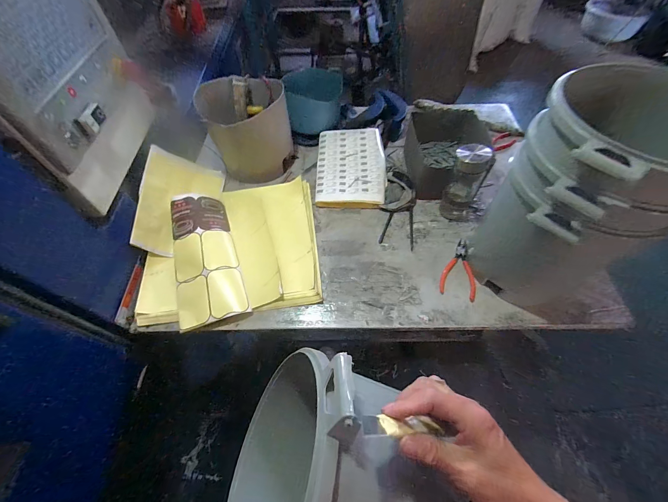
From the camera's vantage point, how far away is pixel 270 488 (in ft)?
1.163

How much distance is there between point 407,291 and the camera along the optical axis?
0.624 metres

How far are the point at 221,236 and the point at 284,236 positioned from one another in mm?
150

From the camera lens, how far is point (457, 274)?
64.0cm

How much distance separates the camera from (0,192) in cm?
39.5

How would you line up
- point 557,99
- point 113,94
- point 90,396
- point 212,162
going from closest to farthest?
1. point 557,99
2. point 90,396
3. point 113,94
4. point 212,162

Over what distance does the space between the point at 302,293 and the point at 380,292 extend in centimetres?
16.9

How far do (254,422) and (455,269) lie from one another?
0.498 meters

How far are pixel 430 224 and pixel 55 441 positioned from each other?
2.709 feet

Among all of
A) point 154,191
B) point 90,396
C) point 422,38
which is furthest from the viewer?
point 422,38

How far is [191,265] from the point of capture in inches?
24.94

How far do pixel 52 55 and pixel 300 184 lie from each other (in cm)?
49.7

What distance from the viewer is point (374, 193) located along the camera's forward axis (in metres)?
0.757

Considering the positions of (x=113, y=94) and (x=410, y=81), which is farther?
(x=410, y=81)

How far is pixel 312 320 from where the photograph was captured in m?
0.596

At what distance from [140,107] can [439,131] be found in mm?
798

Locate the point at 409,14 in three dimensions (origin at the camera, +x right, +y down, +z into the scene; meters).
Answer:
(0.410, -1.281, 1.554)

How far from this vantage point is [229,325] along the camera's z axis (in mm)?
591

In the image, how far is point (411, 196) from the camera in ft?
2.438

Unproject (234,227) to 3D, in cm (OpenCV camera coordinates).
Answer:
(-25.0, -6.0, 72.3)

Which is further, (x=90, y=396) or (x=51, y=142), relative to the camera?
(x=90, y=396)

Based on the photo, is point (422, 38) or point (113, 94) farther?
point (422, 38)

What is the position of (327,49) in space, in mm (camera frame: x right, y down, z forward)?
(-46, -1357, 1936)
